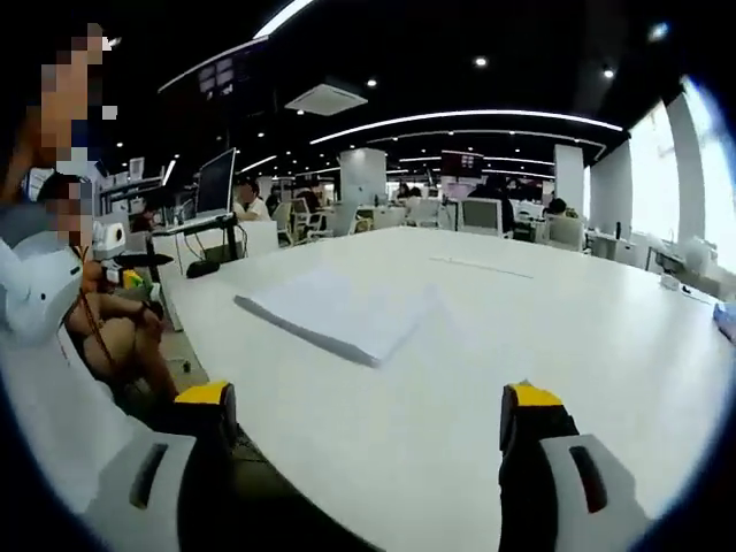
* **farther of the spot at (305, 246) and the spot at (375, 214):** the spot at (375, 214)
* **which nearer the spot at (467, 128) vs the spot at (392, 286):** the spot at (392, 286)
* **lens-to-spot at (330, 312) distance:** 0.340 meters
* **the spot at (345, 79) observed depth:** 2.535 meters
* **camera-to-spot at (301, 386) distance:** 0.198 meters
* **the spot at (301, 386) distance from the spot at (467, 128):** 5.870 meters
